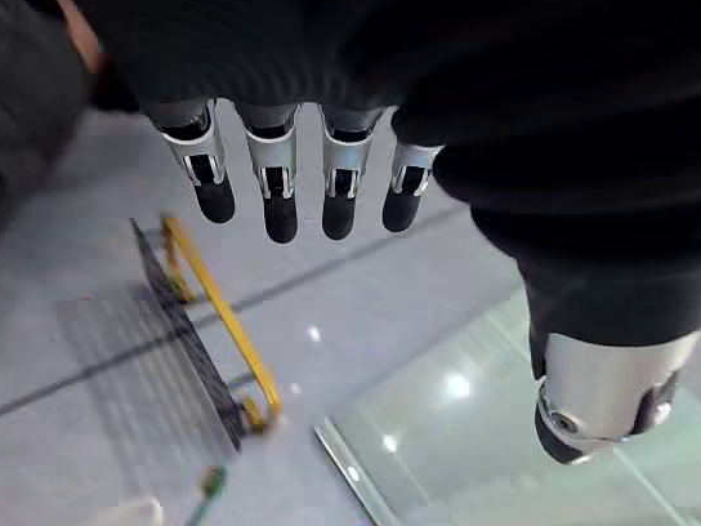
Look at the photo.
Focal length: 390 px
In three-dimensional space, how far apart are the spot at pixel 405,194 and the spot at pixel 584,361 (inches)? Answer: ~4.4 in
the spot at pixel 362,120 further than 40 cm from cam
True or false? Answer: False
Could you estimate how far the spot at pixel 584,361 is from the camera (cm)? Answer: ~12.1 cm
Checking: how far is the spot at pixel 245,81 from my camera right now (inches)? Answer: ~2.8 in
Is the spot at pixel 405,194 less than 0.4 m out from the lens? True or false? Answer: True
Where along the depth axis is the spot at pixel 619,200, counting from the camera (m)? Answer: ~0.068 m
